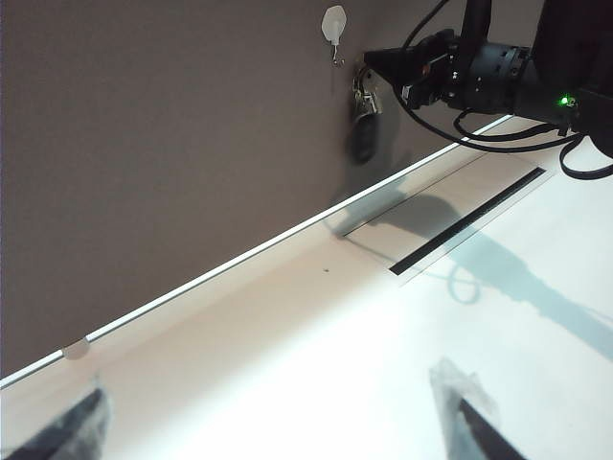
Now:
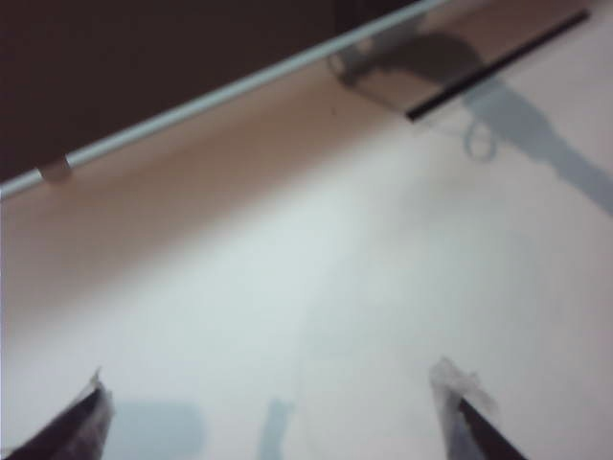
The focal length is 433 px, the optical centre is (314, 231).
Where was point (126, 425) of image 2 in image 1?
out of view
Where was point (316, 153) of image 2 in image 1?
[316, 308]
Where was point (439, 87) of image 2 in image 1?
[422, 239]
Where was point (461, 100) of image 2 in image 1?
[441, 248]
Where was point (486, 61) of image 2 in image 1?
[462, 214]
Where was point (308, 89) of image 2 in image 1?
[306, 248]
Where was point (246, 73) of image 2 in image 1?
[251, 241]
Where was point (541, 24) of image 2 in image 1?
[504, 176]
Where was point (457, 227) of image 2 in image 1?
[454, 373]
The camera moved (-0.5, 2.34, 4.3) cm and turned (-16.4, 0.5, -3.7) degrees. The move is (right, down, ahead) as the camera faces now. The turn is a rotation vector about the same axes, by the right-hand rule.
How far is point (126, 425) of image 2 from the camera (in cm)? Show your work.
Same point in image 1: out of view, so can't triangulate
Estimated depth ~ 28.3 cm
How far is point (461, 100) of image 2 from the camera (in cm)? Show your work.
Same point in image 1: (441, 248)
Lens distortion: small
Without the rotation = (441, 248) rotated by (16.4, -0.5, 3.7) degrees = (443, 130)
Shift in y = 130 - 100 = 30 px
Pixels from centre = 130 - 231 = -101 px
Depth = (focal length * move down - pixels from centre * move ahead) / shift = (433 * 2.34 - (-101) * 4.3) / 30 = (1013.22 - (-434.3)) / 30 = 1447.52 / 30 = 48.3 cm
